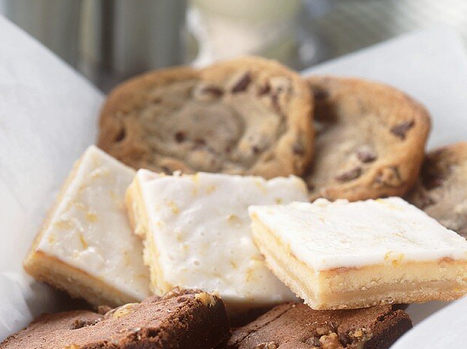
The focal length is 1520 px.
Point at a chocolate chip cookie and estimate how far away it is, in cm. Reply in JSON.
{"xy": [212, 119], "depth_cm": 64.2}
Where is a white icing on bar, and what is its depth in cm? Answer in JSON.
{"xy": [361, 233], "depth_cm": 53.6}
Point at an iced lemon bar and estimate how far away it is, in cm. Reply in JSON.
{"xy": [362, 252], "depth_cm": 51.4}
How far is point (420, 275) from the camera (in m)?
0.52
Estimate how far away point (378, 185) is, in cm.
59.7
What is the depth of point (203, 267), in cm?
54.7
